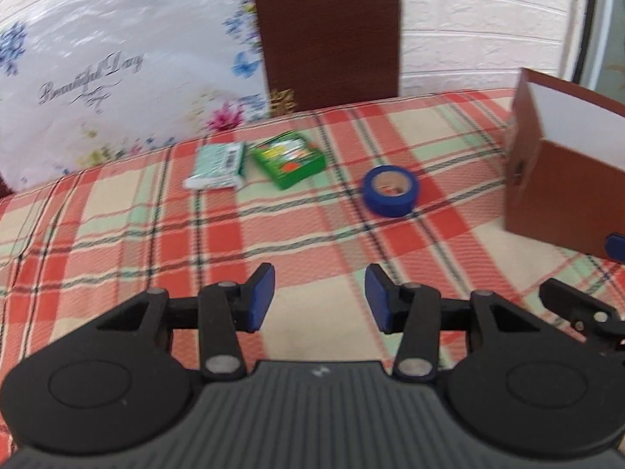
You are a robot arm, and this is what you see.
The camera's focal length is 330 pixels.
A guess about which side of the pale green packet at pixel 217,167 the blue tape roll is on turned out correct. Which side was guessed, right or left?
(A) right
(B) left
A
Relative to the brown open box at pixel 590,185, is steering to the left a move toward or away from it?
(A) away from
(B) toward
A
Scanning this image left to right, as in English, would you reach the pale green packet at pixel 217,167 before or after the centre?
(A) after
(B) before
B
